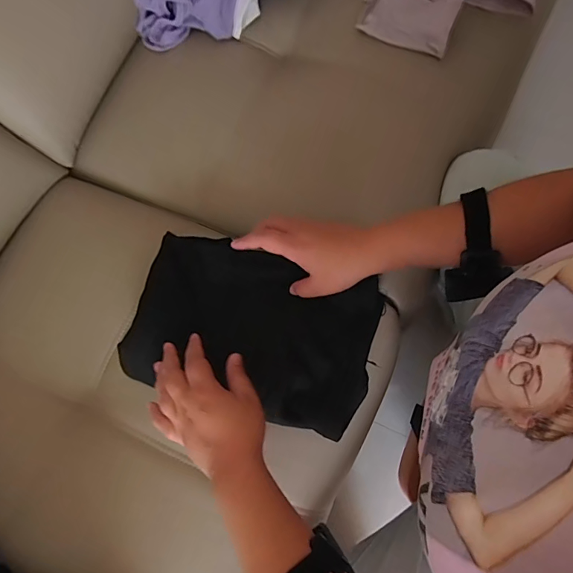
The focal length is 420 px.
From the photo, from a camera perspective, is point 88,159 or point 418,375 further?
point 418,375

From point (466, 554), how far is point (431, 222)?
291 millimetres

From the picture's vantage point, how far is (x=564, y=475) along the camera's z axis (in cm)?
16.9

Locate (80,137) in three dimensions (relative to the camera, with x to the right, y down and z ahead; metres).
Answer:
(-0.291, -0.208, 0.680)

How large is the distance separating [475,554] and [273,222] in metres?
0.365

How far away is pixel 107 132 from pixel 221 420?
0.499 m

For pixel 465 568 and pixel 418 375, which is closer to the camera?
pixel 465 568

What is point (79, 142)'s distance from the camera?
2.225 feet

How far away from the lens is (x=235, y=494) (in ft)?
1.099

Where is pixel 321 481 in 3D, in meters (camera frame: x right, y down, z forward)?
(0.041, 0.230, 0.465)

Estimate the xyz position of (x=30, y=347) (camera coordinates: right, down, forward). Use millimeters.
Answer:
(-324, 85, 580)

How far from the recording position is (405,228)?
0.408 meters

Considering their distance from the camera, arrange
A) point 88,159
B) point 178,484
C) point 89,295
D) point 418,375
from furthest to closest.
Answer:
point 418,375 > point 88,159 > point 89,295 > point 178,484

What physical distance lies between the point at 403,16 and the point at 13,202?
0.593 m

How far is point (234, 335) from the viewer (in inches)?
18.82

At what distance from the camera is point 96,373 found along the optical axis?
1.826 ft

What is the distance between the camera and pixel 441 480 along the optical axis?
0.224 metres

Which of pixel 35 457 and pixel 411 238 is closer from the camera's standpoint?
pixel 411 238

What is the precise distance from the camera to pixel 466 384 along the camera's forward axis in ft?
0.789

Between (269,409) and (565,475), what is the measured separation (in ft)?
1.074

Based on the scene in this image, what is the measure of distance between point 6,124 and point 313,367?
1.706ft

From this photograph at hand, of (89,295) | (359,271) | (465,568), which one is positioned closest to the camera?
(465,568)

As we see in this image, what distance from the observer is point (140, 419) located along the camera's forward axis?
1.654 feet
